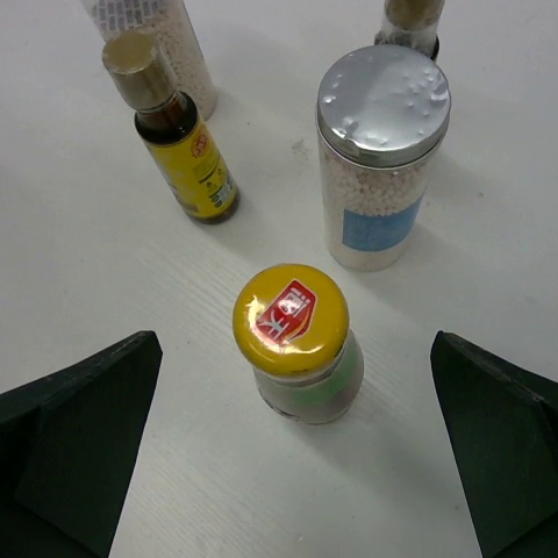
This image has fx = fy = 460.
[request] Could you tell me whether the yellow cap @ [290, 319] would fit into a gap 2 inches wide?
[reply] Yes.
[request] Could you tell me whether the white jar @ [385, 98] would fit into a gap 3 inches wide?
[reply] Yes.
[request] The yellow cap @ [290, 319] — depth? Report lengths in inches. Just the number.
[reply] 4.9
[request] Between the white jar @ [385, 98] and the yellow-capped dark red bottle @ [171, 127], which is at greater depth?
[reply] yellow-capped dark red bottle
